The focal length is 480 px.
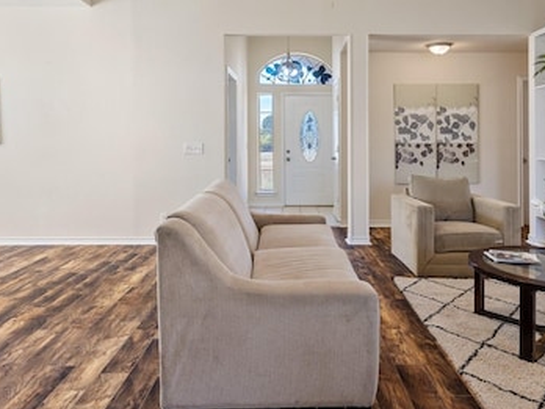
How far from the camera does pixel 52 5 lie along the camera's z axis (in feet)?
17.1

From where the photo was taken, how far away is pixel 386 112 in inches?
251

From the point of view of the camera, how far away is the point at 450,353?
2.57 m

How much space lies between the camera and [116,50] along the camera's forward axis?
5.30m

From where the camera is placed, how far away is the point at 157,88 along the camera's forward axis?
5.30 m

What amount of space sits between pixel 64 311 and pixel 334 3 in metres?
3.94

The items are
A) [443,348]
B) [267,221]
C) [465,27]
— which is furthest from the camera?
[465,27]

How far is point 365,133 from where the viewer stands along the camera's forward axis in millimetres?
5243

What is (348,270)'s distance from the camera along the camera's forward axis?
2.59 metres

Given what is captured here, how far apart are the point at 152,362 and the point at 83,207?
11.0 ft

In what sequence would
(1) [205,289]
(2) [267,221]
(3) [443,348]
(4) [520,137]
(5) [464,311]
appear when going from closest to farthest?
(1) [205,289] → (3) [443,348] → (5) [464,311] → (2) [267,221] → (4) [520,137]

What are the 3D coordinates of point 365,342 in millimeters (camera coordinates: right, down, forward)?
(375, 540, 1919)

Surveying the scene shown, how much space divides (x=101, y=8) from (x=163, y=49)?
806 millimetres

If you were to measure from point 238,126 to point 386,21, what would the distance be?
3097 mm

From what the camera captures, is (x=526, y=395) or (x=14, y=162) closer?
(x=526, y=395)

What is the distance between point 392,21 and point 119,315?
402cm

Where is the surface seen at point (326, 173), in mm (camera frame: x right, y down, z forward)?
(991, -578, 8515)

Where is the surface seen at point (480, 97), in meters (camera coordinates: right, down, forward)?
(2.89, -1.48, 6.26)

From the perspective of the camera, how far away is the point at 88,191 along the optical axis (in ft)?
18.1

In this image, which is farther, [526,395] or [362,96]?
[362,96]

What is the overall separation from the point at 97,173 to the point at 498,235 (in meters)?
4.19

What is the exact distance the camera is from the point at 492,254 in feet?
9.39

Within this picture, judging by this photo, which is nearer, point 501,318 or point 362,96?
point 501,318
